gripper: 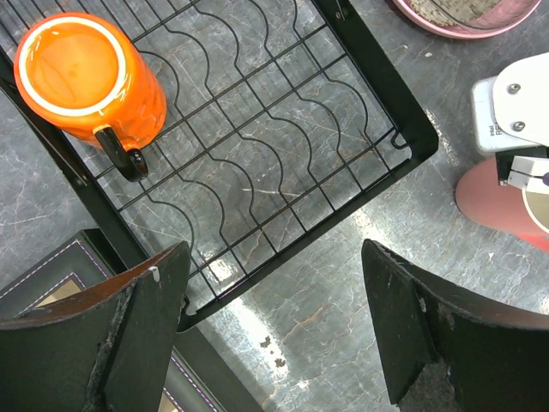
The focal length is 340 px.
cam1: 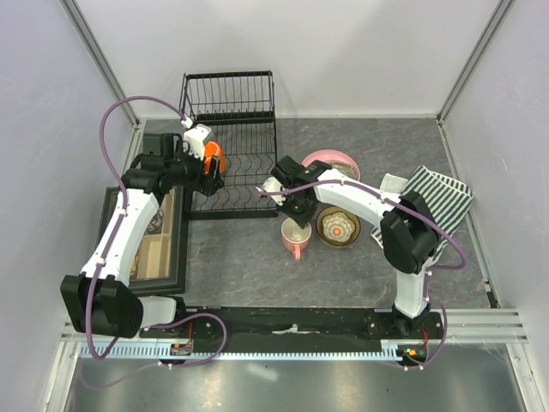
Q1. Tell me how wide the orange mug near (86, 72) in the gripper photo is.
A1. The orange mug near (86, 72) in the gripper photo: about 0.080 m.

